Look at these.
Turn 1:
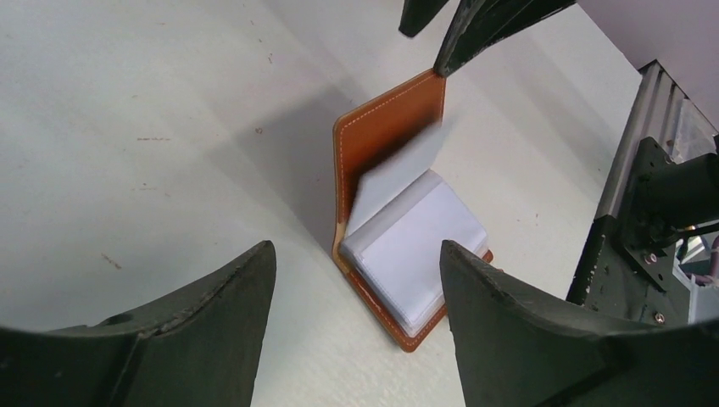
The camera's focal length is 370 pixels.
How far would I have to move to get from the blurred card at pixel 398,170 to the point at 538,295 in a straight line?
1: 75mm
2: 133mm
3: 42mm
2
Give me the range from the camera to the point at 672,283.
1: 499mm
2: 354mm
2
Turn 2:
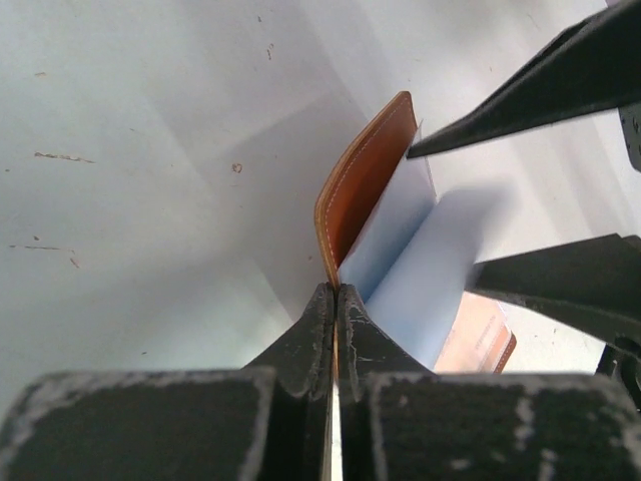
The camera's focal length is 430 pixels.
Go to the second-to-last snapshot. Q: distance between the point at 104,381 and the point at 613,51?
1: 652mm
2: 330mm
1
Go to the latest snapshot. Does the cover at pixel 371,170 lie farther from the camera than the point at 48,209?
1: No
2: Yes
2
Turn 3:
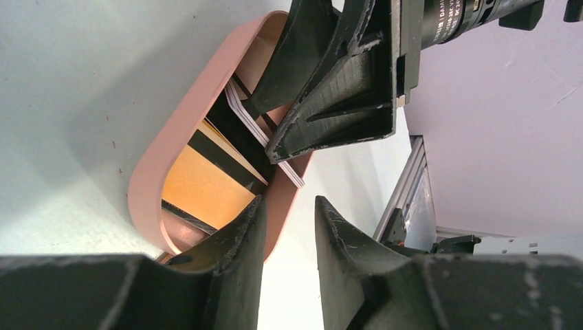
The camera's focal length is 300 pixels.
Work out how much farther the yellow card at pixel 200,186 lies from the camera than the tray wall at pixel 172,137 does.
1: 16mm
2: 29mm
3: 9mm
2
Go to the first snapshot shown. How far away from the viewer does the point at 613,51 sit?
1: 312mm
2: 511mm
2
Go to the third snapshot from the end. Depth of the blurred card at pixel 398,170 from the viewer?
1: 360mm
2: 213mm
2
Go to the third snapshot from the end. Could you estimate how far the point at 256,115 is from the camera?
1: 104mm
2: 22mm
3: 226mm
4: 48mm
3
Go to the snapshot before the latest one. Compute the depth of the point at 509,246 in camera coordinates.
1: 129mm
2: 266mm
2
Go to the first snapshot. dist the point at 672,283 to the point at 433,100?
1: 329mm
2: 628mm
1
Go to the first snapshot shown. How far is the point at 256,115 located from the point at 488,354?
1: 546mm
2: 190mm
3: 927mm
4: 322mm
2
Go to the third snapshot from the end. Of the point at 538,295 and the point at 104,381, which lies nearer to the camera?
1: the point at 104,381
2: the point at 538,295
1
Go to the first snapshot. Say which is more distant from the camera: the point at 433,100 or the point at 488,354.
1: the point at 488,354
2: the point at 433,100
2
